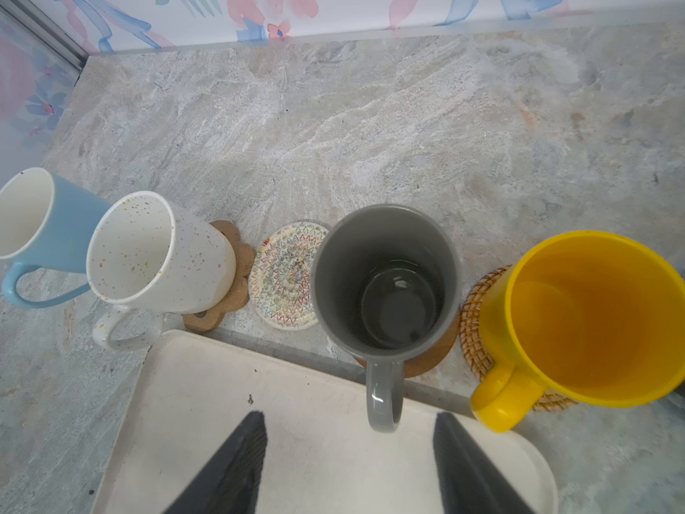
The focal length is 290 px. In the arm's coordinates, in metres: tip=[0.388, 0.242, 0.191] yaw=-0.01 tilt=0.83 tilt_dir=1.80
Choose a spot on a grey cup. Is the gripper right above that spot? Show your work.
Grey cup: at (355, 267)
Going straight down, the gripper lands at: (376, 404)
Offset right in the image ≈ -0.019 m
Offset up in the image ≈ 0.084 m
Image right, in the arm's axes = (cos(yaw), sin(yaw)) = (cos(-0.01), sin(-0.01)) = (1.000, -0.010)
Image up, in the arm's axes = (-sin(yaw), cos(yaw)) = (0.010, 1.000)
Move = offset right × image right + offset up × image up = -0.019 × (1.000, -0.010) + 0.084 × (0.010, 1.000) = (-0.018, 0.084) m
Target = tip + move = (0.388, 0.242) + (-0.018, 0.084) = (0.370, 0.326) m
Distance to move = √((-0.018)² + 0.084²) = 0.086 m
Lined up (within 0.02 m)? 0.086 ≥ 0.02, so no
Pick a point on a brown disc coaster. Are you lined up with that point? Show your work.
Brown disc coaster: at (201, 321)
Going straight down, the gripper lands at: (376, 404)
Offset right in the image ≈ -0.201 m
Offset up in the image ≈ 0.062 m
Image right, in the arm's axes = (cos(yaw), sin(yaw)) = (cos(-0.01), sin(-0.01)) = (1.000, -0.010)
Image up, in the arm's axes = (-sin(yaw), cos(yaw)) = (0.010, 1.000)
Move = offset right × image right + offset up × image up = -0.201 × (1.000, -0.010) + 0.062 × (0.010, 1.000) = (-0.200, 0.064) m
Target = tip + move = (0.388, 0.242) + (-0.200, 0.064) = (0.188, 0.306) m
Distance to move = √((-0.200)² + 0.064²) = 0.210 m
Lined up (within 0.02 m)? 0.210 ≥ 0.02, so no
